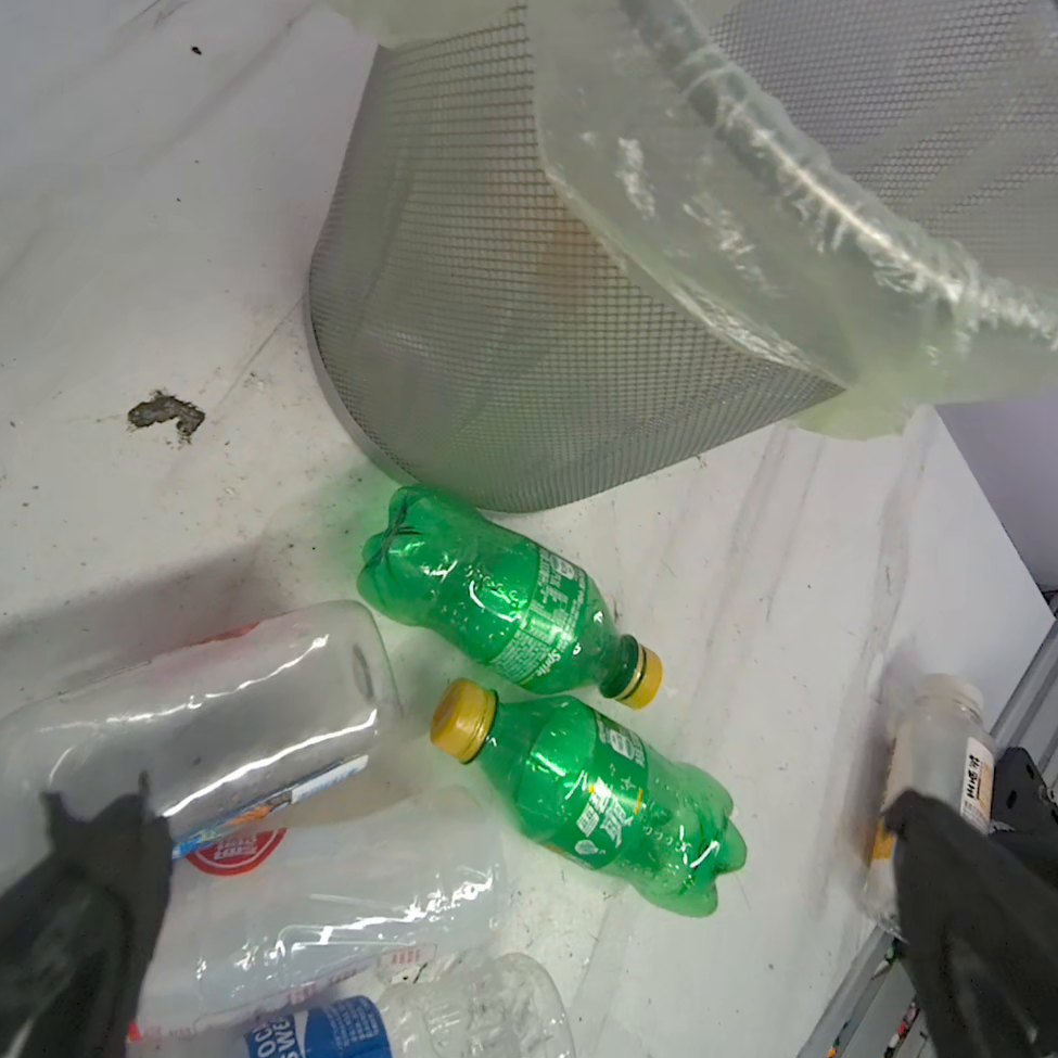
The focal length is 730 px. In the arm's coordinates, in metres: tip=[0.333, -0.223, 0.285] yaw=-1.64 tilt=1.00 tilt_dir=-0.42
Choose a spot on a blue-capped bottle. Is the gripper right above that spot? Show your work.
Blue-capped bottle: at (254, 716)
Spot straight below the gripper: (266, 810)
Error right in the picture ≈ -0.009 m
Error up in the picture ≈ 0.028 m
Picture right, in the arm's axes = (cos(yaw), sin(yaw)) = (cos(-1.64), sin(-1.64)) = (-0.069, -0.998)
Picture up, in the arm's axes = (-sin(yaw), cos(yaw)) = (0.998, -0.069)
Move = error right × picture right + error up × picture up = -0.009 × (-0.069, -0.998) + 0.028 × (0.998, -0.069) = (0.029, 0.007) m
New position = tip + move = (0.333, -0.223) + (0.029, 0.007) = (0.362, -0.216) m
Length of the move = √(0.029² + 0.007²) = 0.030 m
Lined up (within 0.02 m)? 0.030 ≥ 0.02, so no
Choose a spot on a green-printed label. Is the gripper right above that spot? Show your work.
Green-printed label: at (544, 639)
Spot straight below the gripper: (266, 810)
Error right in the picture ≈ 0.114 m
Error up in the picture ≈ 0.064 m
Picture right, in the arm's axes = (cos(yaw), sin(yaw)) = (cos(-1.64), sin(-1.64)) = (-0.069, -0.998)
Picture up, in the arm's axes = (-sin(yaw), cos(yaw)) = (0.998, -0.069)
Move = error right × picture right + error up × picture up = 0.114 × (-0.069, -0.998) + 0.064 × (0.998, -0.069) = (0.056, -0.118) m
New position = tip + move = (0.333, -0.223) + (0.056, -0.118) = (0.389, -0.341) m
Length of the move = √(0.056² + (-0.118)²) = 0.131 m
Lined up (within 0.02 m)? 0.131 ≥ 0.02, so no
